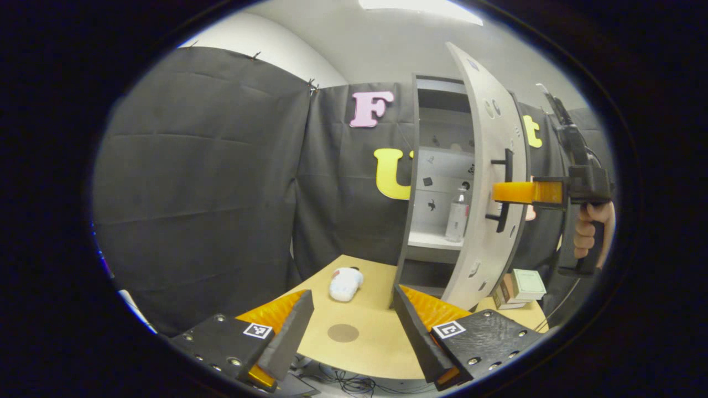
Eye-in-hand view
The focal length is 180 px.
1. Checking: how far is point (338, 188) from my camera right now?
A. 68.1cm
B. 109.1cm
B.
2. Checking: how far is point (238, 150) from my camera right now?
A. 152.1cm
B. 575.2cm
C. 295.8cm
D. 78.2cm
D.
3. Checking: how far is point (215, 186) from my camera right now?
A. 280.4cm
B. 176.5cm
C. 69.9cm
D. 111.1cm
C.
4. Checking: how far is point (353, 229) from my camera right now?
A. 228.0cm
B. 107.2cm
C. 50.4cm
B.
